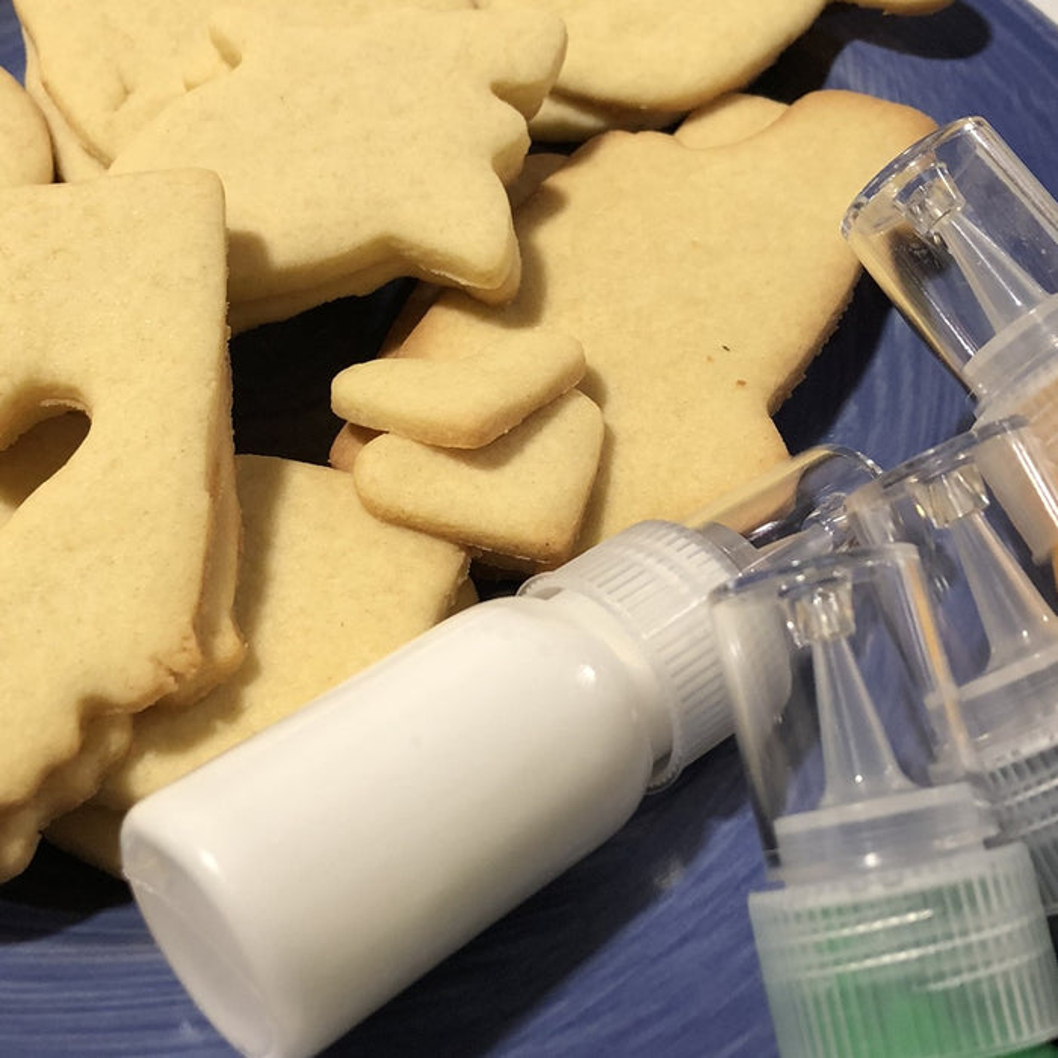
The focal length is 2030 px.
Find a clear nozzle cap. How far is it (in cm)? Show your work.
Position in the image: (844, 714)
Edge pixels: (810, 559), (877, 868)
Apparent size = √((877 − 810)² + (868 − 559)²) = 316 px
True size ≈ 3.6 cm
Distance from the camera = focal length × true size ÷ apparent size = 2030 × 3.6 ÷ 316 = 23.1 cm
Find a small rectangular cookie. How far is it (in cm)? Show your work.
Position in the image: (461, 390)
Edge pixels: (334, 411), (582, 369)
Apparent size = √((582 − 334)² + (411 − 369)²) = 252 px
True size ≈ 3.2 cm
Distance from the camera = focal length × true size ÷ apparent size = 2030 × 3.2 ÷ 252 = 25.8 cm
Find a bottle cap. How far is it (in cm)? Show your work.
Position in the image: (696, 567)
Edge pixels: (644, 649), (835, 446)
Apparent size = √((835 − 644)² + (649 − 446)²) = 279 px
True size ≈ 3.4 cm
Distance from the camera = focal length × true size ÷ apparent size = 2030 × 3.4 ÷ 279 = 24.7 cm
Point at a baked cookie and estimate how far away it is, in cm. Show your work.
Position in the image: (689, 292)
Edge pixels: (358, 464), (857, 97)
Apparent size = √((857 − 358)² + (464 − 97)²) = 619 px
True size ≈ 8.7 cm
Distance from the camera = focal length × true size ÷ apparent size = 2030 × 8.7 ÷ 619 = 28.5 cm
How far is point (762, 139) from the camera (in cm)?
30.1
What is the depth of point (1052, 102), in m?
0.301
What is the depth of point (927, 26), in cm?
31.7
